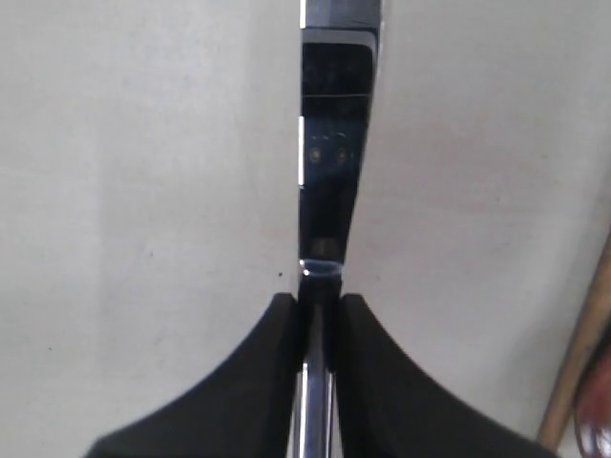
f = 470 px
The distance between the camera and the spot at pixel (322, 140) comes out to 9.7cm.
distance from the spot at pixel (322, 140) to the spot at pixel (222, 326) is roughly 7.3cm
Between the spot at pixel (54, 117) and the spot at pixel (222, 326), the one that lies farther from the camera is the spot at pixel (222, 326).
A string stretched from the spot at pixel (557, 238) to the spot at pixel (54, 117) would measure 14.0cm.
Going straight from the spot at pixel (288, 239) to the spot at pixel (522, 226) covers 6.6cm.
